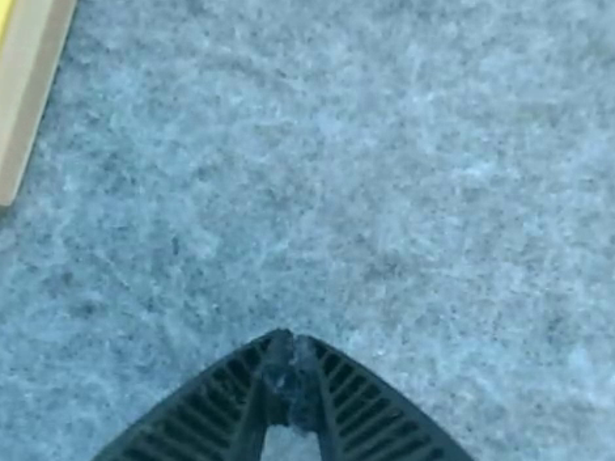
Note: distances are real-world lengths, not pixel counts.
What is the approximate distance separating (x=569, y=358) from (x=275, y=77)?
9.5 centimetres

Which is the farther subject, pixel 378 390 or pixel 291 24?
pixel 291 24

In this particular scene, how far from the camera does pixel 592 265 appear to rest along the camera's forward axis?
13.3 centimetres

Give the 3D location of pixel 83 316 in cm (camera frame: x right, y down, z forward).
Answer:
(-5.3, 2.0, 14.1)

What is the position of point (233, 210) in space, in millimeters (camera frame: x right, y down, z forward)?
(-18, -5, 142)

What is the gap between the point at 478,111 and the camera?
0.141 m

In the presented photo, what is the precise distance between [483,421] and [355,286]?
4.1cm

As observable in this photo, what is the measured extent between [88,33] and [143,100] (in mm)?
24

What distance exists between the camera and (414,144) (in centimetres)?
14.1

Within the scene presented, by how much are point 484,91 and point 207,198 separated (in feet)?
0.236

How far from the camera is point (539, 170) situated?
0.138 metres

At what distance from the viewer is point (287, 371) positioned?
11.4 cm

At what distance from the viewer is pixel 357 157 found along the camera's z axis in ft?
0.463

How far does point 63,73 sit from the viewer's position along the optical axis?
153 millimetres

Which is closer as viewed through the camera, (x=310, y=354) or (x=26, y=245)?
(x=310, y=354)

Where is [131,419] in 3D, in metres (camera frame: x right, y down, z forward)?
(-0.040, 0.043, 0.137)

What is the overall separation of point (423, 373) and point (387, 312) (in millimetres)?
16

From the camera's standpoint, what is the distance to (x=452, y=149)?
140mm

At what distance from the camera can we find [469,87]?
0.142m

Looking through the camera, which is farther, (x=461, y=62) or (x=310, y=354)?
(x=461, y=62)
